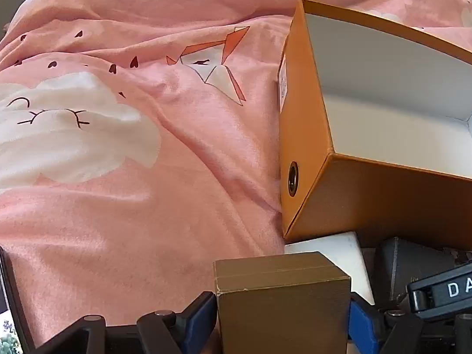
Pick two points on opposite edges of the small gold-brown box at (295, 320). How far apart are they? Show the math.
Real size ~ 5.5 cm
Edge pixels: (219, 328), (348, 316)
Apparent size = sqrt((348 - 219)**2 + (328 - 316)**2) = 130 px
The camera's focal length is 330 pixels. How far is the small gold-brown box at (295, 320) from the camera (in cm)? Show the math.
Distance from the camera = focal length * real size / apparent size = 330 * 5.5 / 130 = 14.0 cm
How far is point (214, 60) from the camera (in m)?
0.348
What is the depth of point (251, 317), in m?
0.127
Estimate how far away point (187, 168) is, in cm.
26.5
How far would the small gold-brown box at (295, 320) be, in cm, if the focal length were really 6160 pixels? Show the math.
Distance from the camera = focal length * real size / apparent size = 6160 * 5.5 / 130 = 260.6 cm
